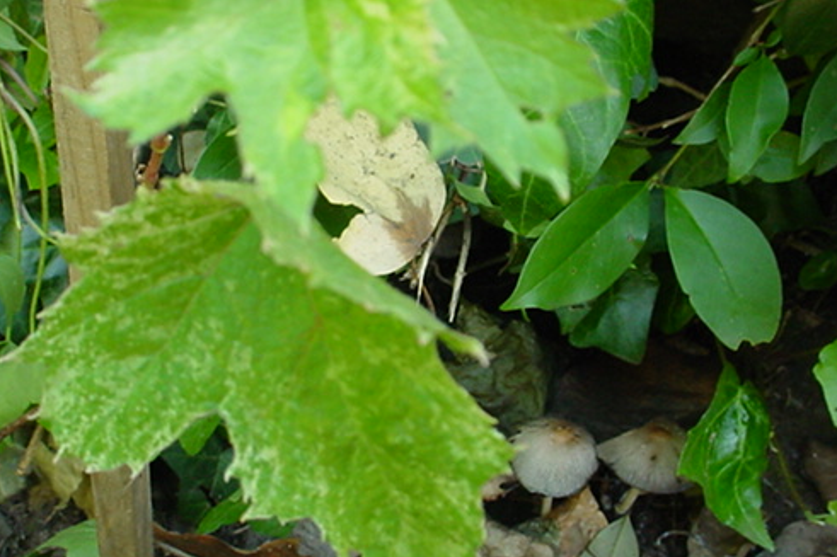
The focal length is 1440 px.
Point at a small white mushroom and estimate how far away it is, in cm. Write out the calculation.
Location: (553, 459)
Endpoints: (531, 421), (573, 493)
Size in the image = sqrt((573 - 531)^2 + (493 - 421)^2) = 83 px
Real size: about 3.5 cm
Distance from the camera = focal length * real size / size in the image = 1440 * 3.5 / 83 = 60.7 cm
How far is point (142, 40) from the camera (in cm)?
27.5
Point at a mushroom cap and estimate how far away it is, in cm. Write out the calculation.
Location: (646, 457)
Endpoints: (599, 452), (677, 459)
Size in the image = sqrt((677 - 599)^2 + (459 - 452)^2) = 78 px
Real size: about 3.3 cm
Distance from the camera = focal length * real size / size in the image = 1440 * 3.3 / 78 = 60.9 cm
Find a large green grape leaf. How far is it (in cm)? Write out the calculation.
Location: (275, 382)
Endpoints: (67, 242), (479, 518)
Size in the image = sqrt((479 - 67)^2 + (518 - 242)^2) = 496 px
Real size: about 10.8 cm
Distance from the camera = focal length * real size / size in the image = 1440 * 10.8 / 496 = 31.4 cm
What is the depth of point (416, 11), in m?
0.274
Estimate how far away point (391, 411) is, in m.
0.310
